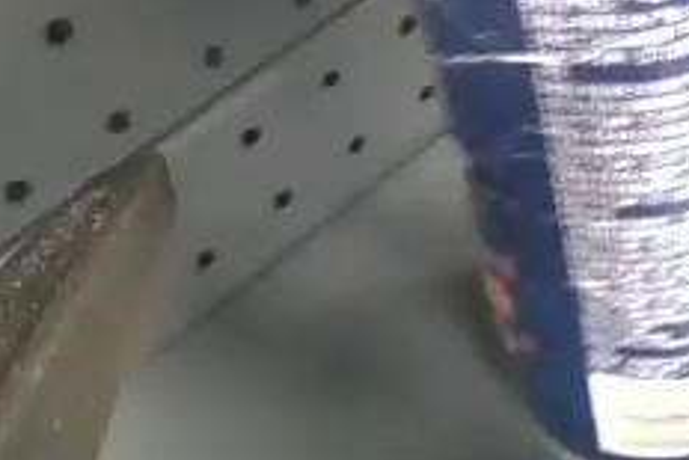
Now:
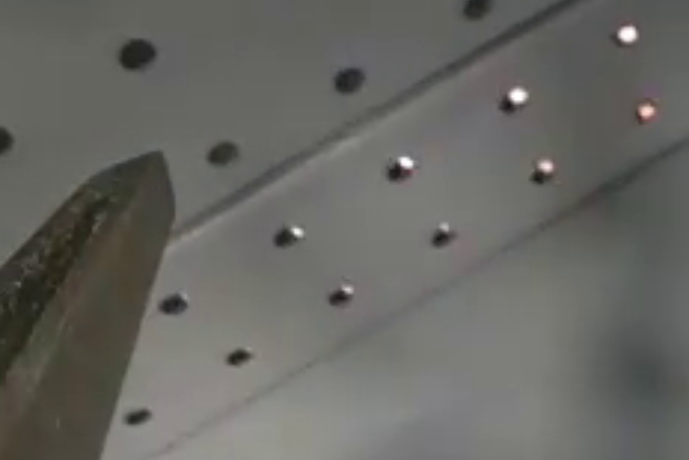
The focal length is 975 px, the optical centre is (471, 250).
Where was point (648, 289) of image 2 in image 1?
[226, 404]
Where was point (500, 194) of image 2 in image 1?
hidden
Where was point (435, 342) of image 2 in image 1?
out of view
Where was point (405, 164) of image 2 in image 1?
out of view
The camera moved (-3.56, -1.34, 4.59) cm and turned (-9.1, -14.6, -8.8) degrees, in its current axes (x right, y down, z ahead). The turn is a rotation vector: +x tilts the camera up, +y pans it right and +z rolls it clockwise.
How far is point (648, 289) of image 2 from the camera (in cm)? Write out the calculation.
Same point in image 1: (226, 404)
Lens distortion: small
Without the rotation = (226, 404) rotated by (9.1, 14.6, 8.8) degrees = (472, 226)
Shift in x = 472 - 648 = -176 px
Pixels from centre = 472 - 471 = 1 px
Depth = (focal length * move right - pixels from centre * move ahead) / shift = (975 * (-3.56) - 1 * 4.59) / (-176) = (-3471 - 4.59) / (-176) = -3475.59 / (-176) = 19.7 cm
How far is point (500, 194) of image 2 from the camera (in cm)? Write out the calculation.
Same point in image 1: hidden, so can't triangulate
Estimated depth ~ 19.8 cm
